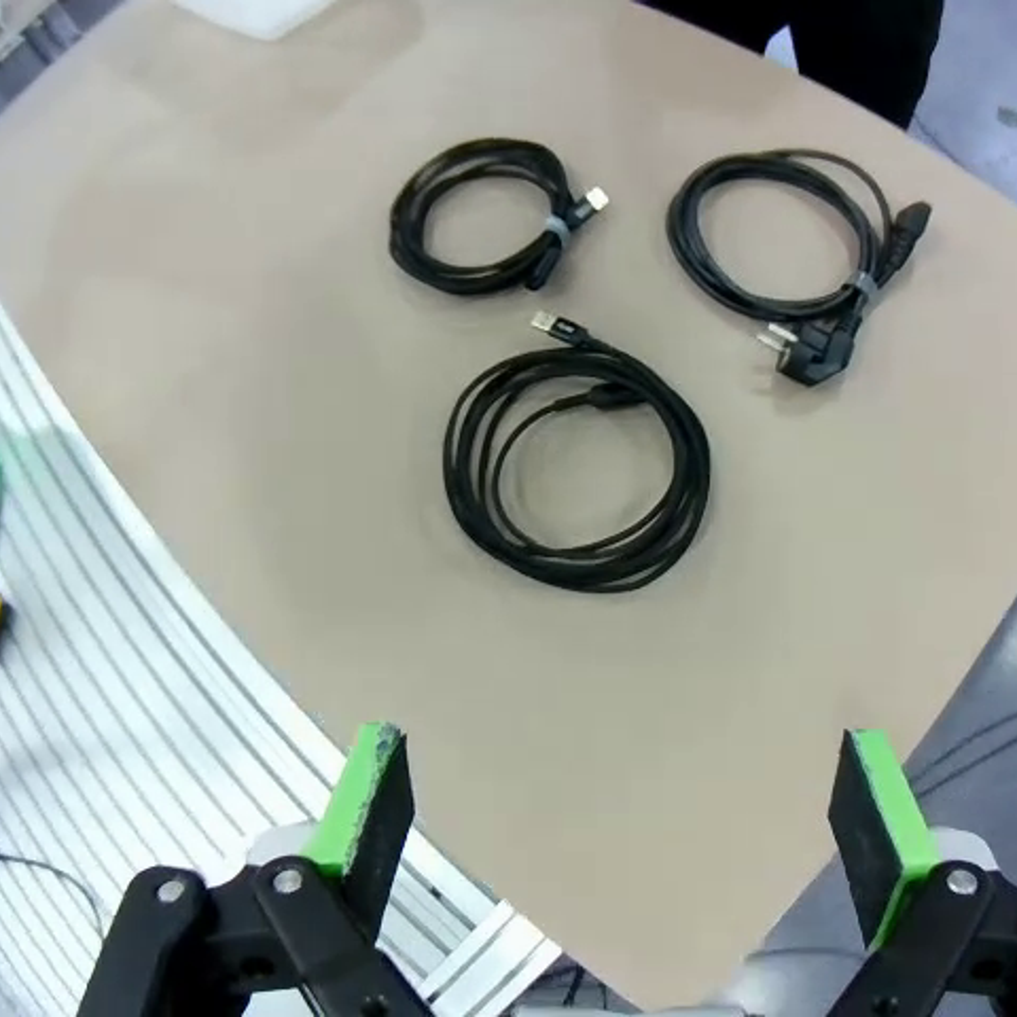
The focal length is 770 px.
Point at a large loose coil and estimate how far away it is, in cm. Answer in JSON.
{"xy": [473, 473], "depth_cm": 46.4}
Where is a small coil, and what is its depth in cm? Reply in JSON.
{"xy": [416, 223], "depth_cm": 51.4}
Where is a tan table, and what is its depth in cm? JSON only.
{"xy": [935, 488], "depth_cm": 44.0}
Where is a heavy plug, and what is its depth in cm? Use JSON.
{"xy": [829, 350], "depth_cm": 44.9}
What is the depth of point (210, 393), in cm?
50.2
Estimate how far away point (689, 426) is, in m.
0.448
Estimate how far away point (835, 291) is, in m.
0.470
